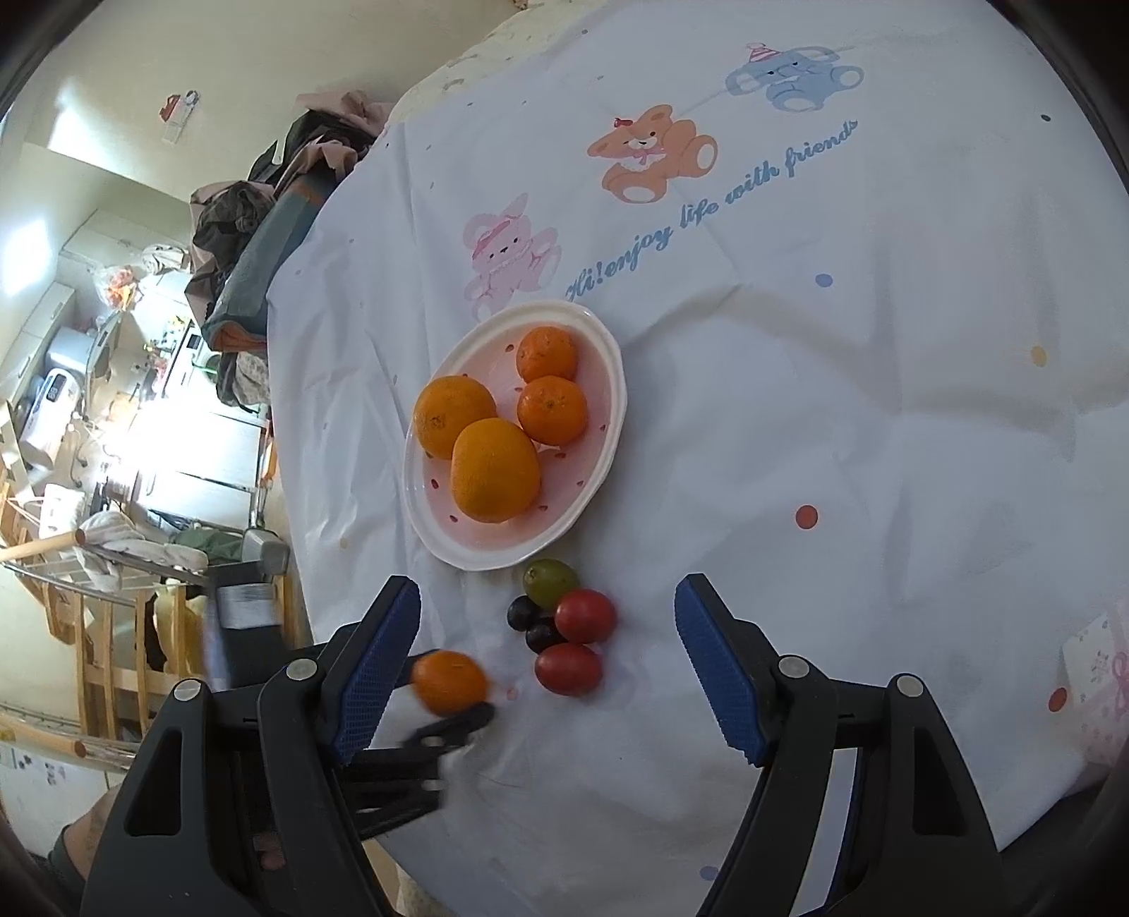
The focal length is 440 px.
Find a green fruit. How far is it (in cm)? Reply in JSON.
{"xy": [547, 580], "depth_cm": 24.0}
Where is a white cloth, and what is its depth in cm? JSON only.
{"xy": [837, 338], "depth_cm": 18.1}
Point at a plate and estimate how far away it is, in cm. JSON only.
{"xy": [574, 469], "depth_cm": 27.3}
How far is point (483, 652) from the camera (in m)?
0.27
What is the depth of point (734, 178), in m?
0.24
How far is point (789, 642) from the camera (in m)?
0.16
